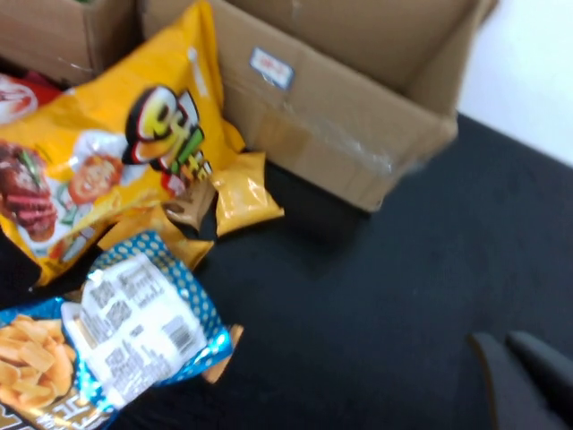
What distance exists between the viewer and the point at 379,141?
478 millimetres

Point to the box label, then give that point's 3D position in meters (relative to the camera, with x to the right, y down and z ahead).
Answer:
(272, 66), at (-0.010, -0.137, 0.466)

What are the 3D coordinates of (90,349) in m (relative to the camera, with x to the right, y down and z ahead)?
(-0.156, 0.099, 0.440)

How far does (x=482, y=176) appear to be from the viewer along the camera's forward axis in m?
0.663

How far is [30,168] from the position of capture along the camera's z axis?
0.403 metres

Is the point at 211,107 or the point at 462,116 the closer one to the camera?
the point at 211,107

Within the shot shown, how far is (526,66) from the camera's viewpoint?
0.625 meters

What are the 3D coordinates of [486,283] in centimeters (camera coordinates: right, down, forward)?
(22.3, 6.3, 60.3)

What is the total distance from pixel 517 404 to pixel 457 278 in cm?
53.7

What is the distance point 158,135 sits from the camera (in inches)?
17.76

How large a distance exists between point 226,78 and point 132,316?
230 mm

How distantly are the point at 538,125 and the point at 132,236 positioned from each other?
510 millimetres

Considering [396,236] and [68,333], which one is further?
[396,236]

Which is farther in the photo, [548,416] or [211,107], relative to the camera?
[211,107]

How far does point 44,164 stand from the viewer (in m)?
0.406

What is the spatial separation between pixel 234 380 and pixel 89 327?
14.0 centimetres

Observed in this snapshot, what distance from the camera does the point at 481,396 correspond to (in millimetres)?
103

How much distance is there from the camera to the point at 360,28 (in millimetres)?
657
